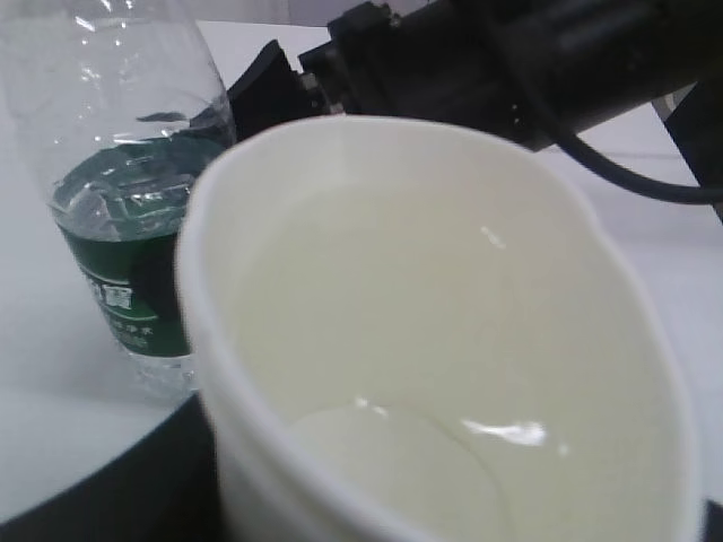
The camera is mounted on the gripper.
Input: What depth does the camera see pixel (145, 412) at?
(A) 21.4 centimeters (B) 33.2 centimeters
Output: (A) 21.4 centimeters
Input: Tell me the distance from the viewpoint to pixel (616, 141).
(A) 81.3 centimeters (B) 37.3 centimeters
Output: (B) 37.3 centimeters
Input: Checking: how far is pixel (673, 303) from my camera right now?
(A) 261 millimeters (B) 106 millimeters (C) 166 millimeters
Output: (A) 261 millimeters
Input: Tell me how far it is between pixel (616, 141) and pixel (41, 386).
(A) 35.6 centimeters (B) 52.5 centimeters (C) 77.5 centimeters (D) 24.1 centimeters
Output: (A) 35.6 centimeters
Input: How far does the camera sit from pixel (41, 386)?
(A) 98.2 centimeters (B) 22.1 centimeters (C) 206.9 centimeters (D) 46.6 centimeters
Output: (B) 22.1 centimeters
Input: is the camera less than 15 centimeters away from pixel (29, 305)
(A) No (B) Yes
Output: (A) No
